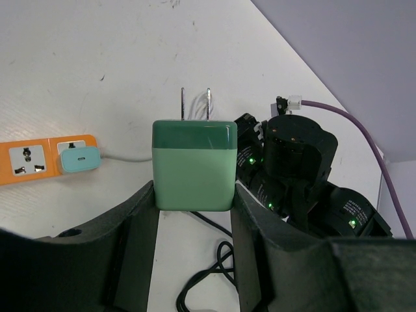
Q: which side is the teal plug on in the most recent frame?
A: Left
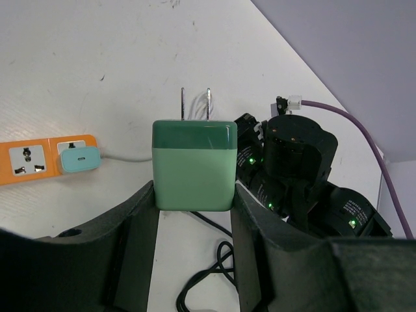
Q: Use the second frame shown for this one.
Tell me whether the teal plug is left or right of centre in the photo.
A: Left
